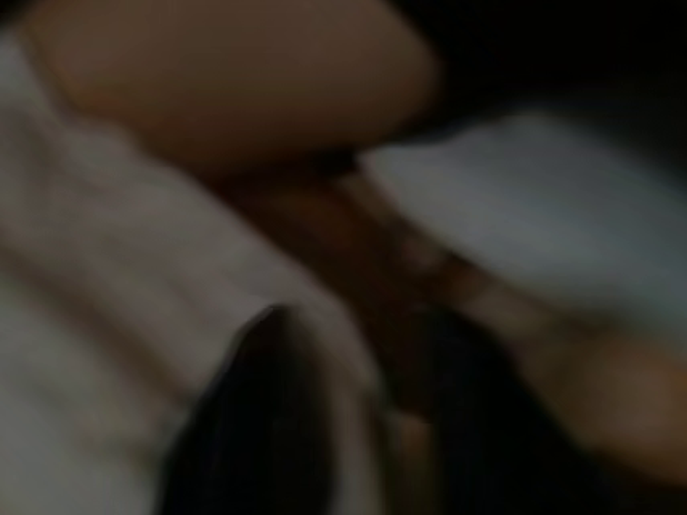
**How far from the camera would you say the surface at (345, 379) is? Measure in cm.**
11.3

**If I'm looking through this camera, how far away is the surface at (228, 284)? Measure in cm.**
12.9

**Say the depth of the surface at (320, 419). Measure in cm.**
10.1

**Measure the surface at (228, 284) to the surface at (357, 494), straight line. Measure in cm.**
4.8

